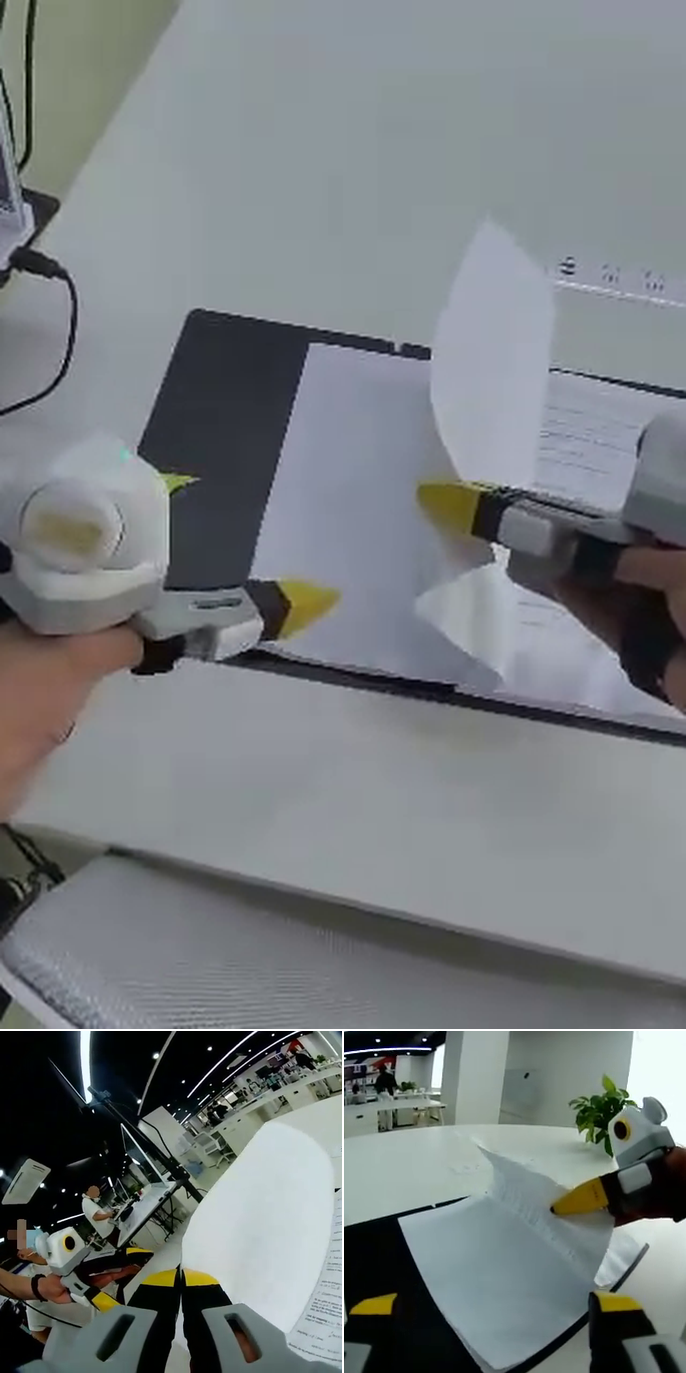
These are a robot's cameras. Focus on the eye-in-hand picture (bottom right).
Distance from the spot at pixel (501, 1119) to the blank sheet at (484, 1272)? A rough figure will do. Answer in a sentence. Going straight from the blank sheet at (484, 1272) to the spot at pixel (501, 1119) covers 3.9 metres.
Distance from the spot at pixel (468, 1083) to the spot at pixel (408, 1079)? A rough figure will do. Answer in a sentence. Going straight from the spot at pixel (408, 1079) to the spot at pixel (468, 1083) covers 4.9 metres.
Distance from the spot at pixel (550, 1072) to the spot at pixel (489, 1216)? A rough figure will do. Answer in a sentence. Going straight from the spot at pixel (489, 1216) to the spot at pixel (550, 1072) covers 3.2 metres.
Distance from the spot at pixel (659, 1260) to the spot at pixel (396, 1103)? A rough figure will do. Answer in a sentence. Going straight from the spot at pixel (396, 1103) to the spot at pixel (659, 1260) covers 2.9 metres.
